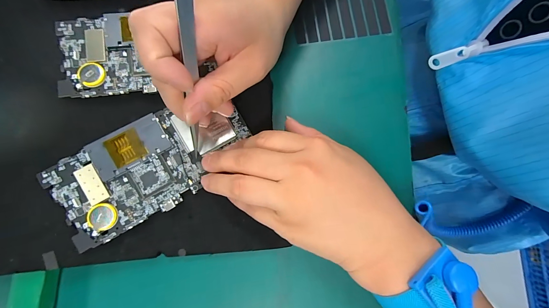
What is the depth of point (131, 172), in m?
0.20
